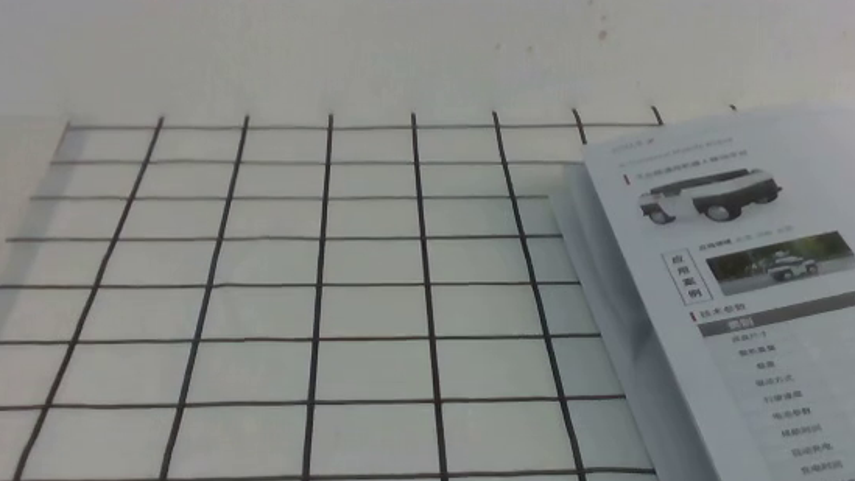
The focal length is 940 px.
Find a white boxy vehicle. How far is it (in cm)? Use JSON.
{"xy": [718, 196], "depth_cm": 42.5}
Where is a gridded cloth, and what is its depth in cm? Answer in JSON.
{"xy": [296, 459], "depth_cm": 34.1}
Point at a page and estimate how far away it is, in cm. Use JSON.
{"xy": [777, 234], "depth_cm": 39.9}
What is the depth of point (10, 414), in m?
0.357
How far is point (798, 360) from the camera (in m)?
0.345
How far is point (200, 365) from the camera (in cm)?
38.2
